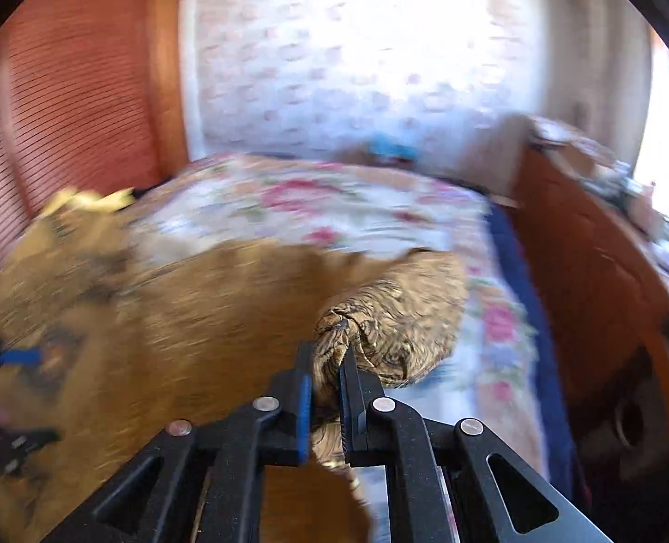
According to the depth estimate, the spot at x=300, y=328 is 0.261 metres from the camera.
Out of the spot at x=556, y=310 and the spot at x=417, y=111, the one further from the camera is the spot at x=417, y=111.
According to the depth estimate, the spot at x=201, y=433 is 0.064 metres from the camera.
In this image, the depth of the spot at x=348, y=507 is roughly 0.153 metres.
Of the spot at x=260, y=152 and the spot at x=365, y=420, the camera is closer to the spot at x=365, y=420.
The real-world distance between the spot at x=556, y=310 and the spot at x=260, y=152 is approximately 2.140 metres.
